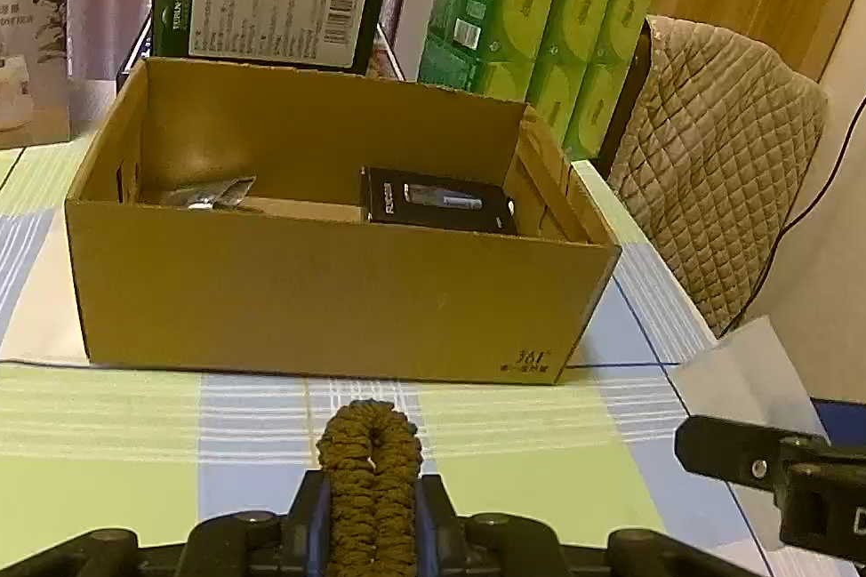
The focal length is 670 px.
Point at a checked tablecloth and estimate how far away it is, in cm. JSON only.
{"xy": [39, 476], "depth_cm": 34.8}
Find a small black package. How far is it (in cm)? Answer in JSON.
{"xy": [437, 201], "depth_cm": 55.4}
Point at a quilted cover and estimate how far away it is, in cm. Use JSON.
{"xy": [717, 165], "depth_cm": 88.4}
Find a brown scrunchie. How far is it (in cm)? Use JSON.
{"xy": [372, 508], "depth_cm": 15.2}
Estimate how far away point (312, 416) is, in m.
0.425
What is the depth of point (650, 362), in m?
0.529
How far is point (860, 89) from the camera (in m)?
0.800
